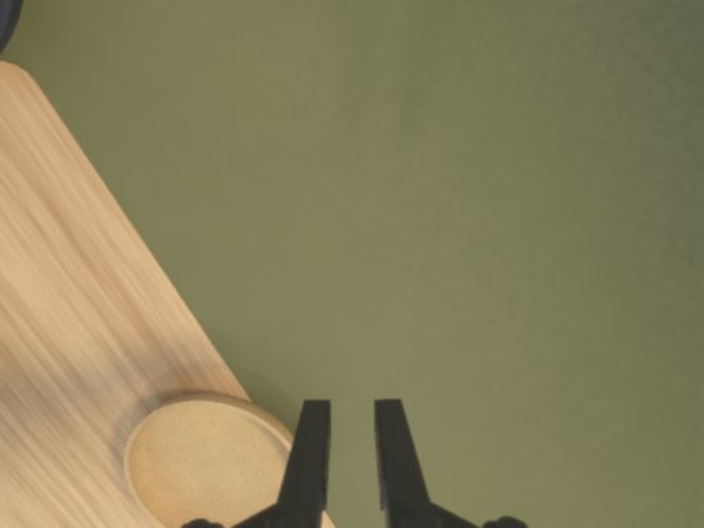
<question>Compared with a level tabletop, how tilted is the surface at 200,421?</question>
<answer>approx. 0 deg</answer>
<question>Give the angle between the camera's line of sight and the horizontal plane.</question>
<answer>approx. 68 deg</answer>
